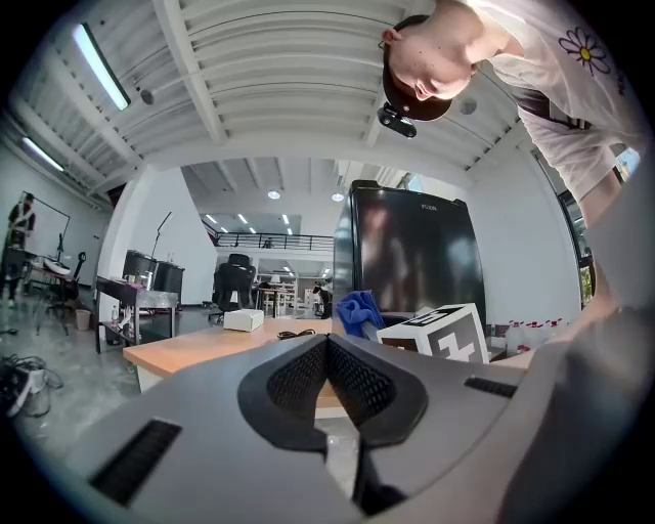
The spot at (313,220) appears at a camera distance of 6.09 m.
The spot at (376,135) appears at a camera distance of 1.49 m.
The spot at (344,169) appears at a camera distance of 4.85 m.
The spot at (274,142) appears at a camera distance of 1.62 m.
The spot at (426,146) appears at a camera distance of 1.74 m.
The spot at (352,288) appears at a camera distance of 0.33 m.
